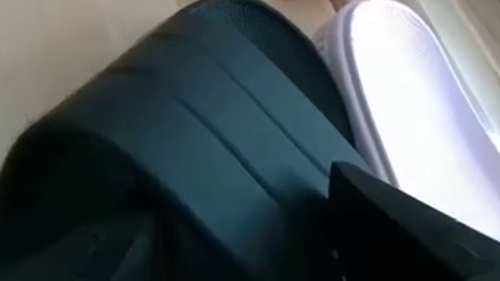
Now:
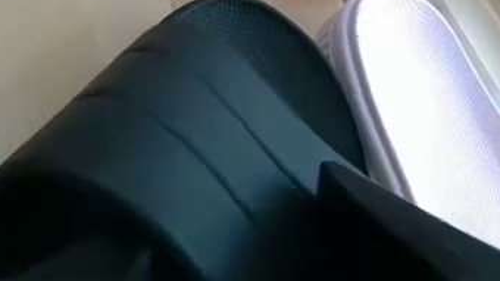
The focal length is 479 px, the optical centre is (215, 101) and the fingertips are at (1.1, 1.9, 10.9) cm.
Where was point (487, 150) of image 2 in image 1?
[469, 155]
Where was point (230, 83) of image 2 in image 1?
[247, 70]
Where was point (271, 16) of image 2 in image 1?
[273, 17]
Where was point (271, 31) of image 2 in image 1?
[274, 30]
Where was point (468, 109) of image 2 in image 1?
[452, 116]
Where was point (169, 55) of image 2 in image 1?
[187, 42]
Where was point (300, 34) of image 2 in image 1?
[300, 35]
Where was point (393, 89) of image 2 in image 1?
[385, 89]
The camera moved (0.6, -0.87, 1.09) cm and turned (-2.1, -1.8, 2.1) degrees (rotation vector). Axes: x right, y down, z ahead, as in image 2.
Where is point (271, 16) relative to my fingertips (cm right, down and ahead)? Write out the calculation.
Match in image 1: (273, 17)
Lens distortion: small
Corrected for the turn = (273, 17) rotated by (2.1, 1.8, -2.1) degrees = (285, -4)
Parallax in y = -4 − 16 = -20 px
Pixels from centre = -4 − 101 = -105 px
Depth = (focal length × move down − pixels from centre × move ahead) ÷ parallax = (479 × (-0.87) − (-105) × 1.09) ÷ (-20) = (-416.73 − (-114.45)) ÷ (-20) = -302.28 ÷ (-20) = 15.1 cm
Right of the camera = (x − centre x) × depth ÷ focal length = (271 − 215) × 15.1 ÷ 479 = 1.8 cm
Down from the camera = (y − centre y) × depth ÷ focal length = (16 − 101) × 15.1 ÷ 479 = -2.7 cm
From the fingertips = (right, down, depth) − fingertips = (1.8, -2.7, 15.1) − (1.1, 1.9, 10.9) = (0.7, -4.6, 4.2) cm
Is that point where the fingertips would close? no
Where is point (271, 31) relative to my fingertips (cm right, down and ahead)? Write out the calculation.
Match in image 1: (274, 30)
Lens distortion: small
Corrected for the turn = (274, 30) rotated by (2.1, 1.8, -2.1) degrees = (287, 9)
Parallax in y = 9 − 31 = -22 px
Pixels from centre = 9 − 101 = -92 px
Depth = (focal length × move down − pixels from centre × move ahead) ÷ parallax = (479 × (-0.87) − (-92) × 1.09) ÷ (-22) = (-416.73 − (-100.28)) ÷ (-22) = -316.45 ÷ (-22) = 14.4 cm
Right of the camera = (x − centre x) × depth ÷ focal length = (271 − 215) × 14.4 ÷ 479 = 1.7 cm
Down from the camera = (y − centre y) × depth ÷ focal length = (31 − 101) × 14.4 ÷ 479 = -2.1 cm
From the fingertips = (right, down, depth) − fingertips = (1.7, -2.1, 14.4) − (1.1, 1.9, 10.9) = (0.6, -4.0, 3.5) cm
Is that point where the fingertips would close? no
